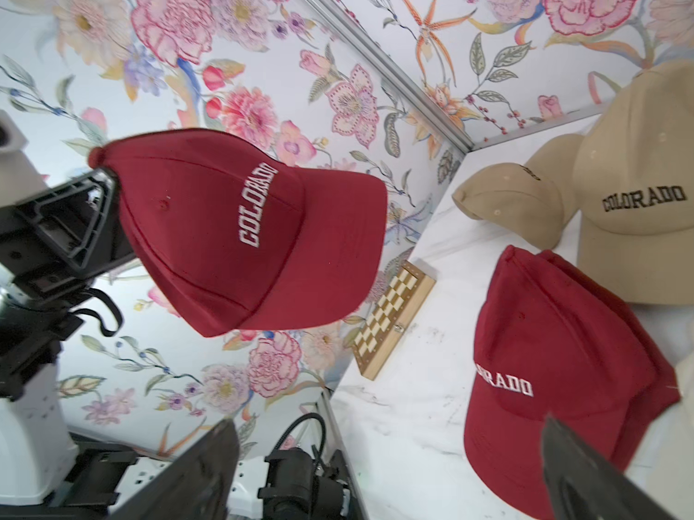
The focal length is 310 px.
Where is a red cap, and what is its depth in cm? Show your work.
Pixel: (562, 358)
Edge pixels: (487, 485), (600, 300)
Span in the image = √((600 − 487)² + (485 − 300)²) = 217 px
Physical span ≈ 20.5 cm
Distance = focal length × physical span / span in the image = 310 × 20.5 / 217 = 29.3 cm
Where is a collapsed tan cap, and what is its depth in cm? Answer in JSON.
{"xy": [522, 197], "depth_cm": 43.4}
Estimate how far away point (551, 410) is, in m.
0.278
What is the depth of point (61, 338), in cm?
30.7
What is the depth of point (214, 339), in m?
0.729
